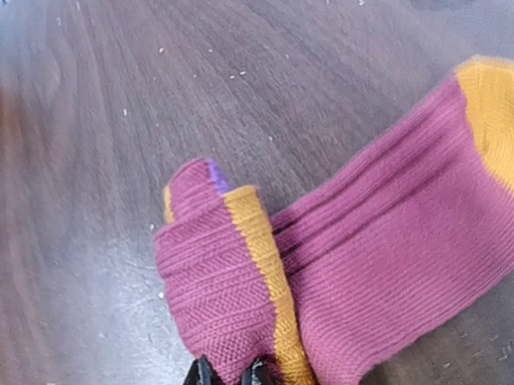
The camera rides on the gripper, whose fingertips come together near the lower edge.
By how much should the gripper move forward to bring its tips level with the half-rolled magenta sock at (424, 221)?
28 millimetres
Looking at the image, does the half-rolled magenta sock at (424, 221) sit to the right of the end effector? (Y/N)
Y
